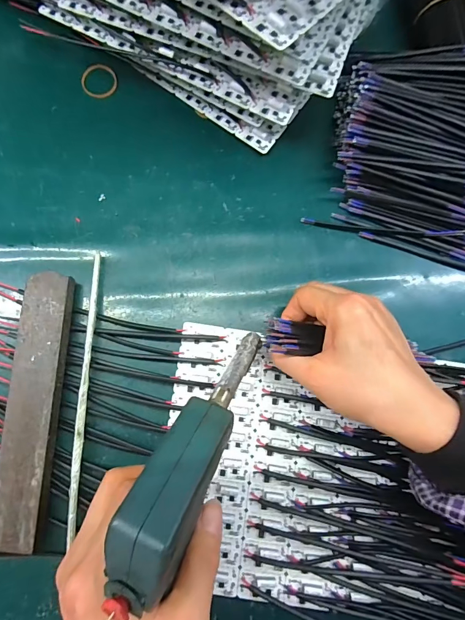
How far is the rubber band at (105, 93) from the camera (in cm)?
33.1
